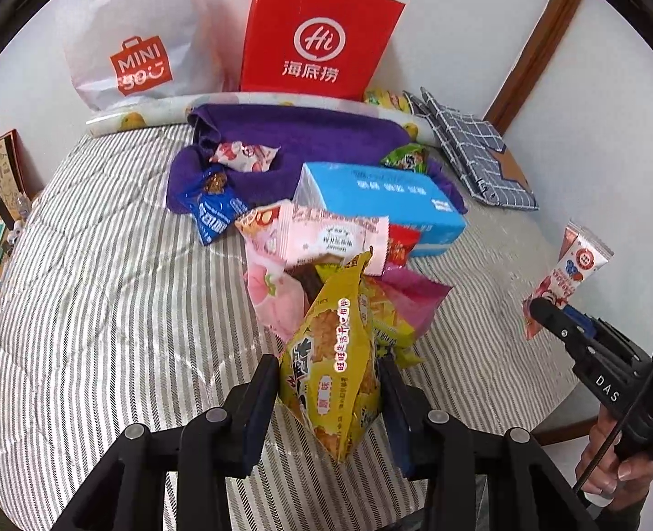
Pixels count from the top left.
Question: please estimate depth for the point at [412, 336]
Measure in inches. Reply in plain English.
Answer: Looking through the camera, the point at [412, 336] is about 6.5 inches away.

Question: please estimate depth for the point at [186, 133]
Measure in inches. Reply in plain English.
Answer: Looking through the camera, the point at [186, 133] is about 13.8 inches away.

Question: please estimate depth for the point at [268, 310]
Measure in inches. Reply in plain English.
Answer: Looking through the camera, the point at [268, 310] is about 6.0 inches away.

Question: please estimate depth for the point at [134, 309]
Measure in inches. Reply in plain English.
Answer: Looking through the camera, the point at [134, 309] is about 7.0 inches away.

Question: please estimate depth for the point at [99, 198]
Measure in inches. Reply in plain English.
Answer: Looking through the camera, the point at [99, 198] is about 9.4 inches away.

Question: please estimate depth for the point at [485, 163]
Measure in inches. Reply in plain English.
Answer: Looking through the camera, the point at [485, 163] is about 19.5 inches away.

